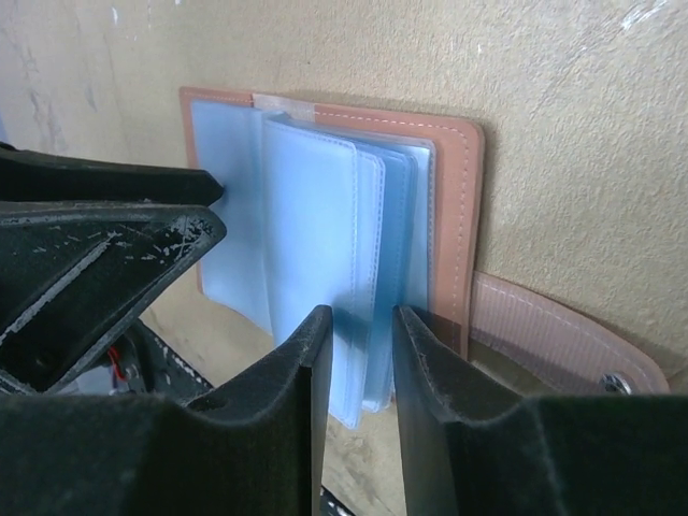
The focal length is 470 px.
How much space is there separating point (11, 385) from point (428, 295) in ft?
0.430

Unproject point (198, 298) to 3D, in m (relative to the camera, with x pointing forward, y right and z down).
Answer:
(0.289, -0.089, 0.025)

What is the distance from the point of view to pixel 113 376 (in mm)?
452

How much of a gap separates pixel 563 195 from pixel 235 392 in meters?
0.082

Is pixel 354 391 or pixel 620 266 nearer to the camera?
pixel 620 266

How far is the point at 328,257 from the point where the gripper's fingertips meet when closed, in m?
0.021

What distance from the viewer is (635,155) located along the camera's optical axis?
92mm

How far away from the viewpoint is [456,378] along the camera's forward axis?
85 mm

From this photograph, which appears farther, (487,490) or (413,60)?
(413,60)

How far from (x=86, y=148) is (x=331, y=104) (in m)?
0.281

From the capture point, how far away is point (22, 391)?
0.485 feet

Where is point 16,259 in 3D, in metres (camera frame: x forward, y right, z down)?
(0.142, -0.097, 0.001)

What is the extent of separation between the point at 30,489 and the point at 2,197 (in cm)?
19.6

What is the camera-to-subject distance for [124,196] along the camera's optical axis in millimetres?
198

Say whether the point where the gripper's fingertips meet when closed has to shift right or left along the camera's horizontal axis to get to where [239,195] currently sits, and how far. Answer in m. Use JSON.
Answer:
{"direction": "left", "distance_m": 0.049}

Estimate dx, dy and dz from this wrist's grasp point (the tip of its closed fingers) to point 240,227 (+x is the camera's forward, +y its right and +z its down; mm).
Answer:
(53, -50, -31)

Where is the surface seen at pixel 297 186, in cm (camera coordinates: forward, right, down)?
(15.6, -1.5, -2.4)

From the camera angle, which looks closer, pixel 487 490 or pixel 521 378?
pixel 487 490

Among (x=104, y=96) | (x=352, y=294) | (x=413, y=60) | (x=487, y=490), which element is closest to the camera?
(x=487, y=490)

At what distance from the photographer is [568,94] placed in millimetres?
98

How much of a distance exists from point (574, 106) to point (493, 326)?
2.37 inches

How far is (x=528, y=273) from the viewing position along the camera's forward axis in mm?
118

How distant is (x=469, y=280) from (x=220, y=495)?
3.69 inches

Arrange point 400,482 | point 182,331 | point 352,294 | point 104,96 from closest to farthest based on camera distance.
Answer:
1. point 352,294
2. point 400,482
3. point 104,96
4. point 182,331

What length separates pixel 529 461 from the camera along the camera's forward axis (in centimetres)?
3.7

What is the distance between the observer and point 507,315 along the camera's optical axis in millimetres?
124

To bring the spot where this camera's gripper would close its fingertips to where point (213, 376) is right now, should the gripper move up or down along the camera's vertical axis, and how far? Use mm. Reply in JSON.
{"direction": "down", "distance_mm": 62}
